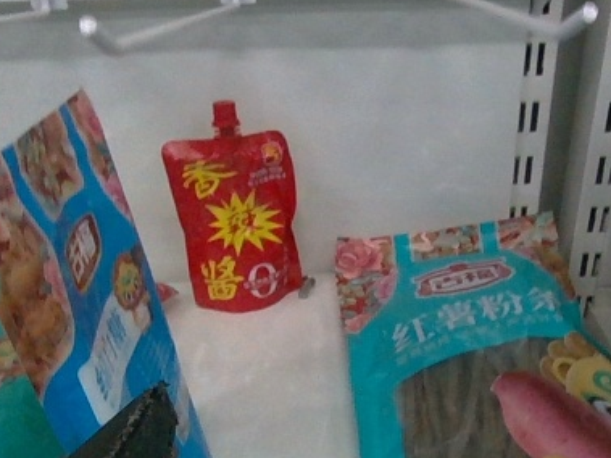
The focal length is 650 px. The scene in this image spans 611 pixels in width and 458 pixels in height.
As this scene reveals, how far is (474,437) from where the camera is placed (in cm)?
35.3

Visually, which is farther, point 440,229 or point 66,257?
point 440,229

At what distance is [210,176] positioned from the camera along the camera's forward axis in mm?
516

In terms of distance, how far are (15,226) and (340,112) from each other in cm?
33.1

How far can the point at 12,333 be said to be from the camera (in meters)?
0.253

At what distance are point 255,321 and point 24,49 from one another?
0.893 feet

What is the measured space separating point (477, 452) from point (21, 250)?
0.248 meters

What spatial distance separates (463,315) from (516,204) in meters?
0.180

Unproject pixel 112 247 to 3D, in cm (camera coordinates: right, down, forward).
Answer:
(-9.6, 1.0, 33.8)

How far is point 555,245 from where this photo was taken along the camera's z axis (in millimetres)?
550

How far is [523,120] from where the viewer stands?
55.5cm

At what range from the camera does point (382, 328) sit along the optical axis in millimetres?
481

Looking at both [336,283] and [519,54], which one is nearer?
[519,54]

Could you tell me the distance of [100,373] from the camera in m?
0.294

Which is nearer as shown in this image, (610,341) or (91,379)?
(91,379)

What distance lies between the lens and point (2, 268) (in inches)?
9.81

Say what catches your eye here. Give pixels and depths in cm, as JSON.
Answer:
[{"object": "teal noodle bag", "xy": [524, 447], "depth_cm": 33.3}]

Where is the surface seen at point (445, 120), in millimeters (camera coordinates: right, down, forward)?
(119, -92, 548)
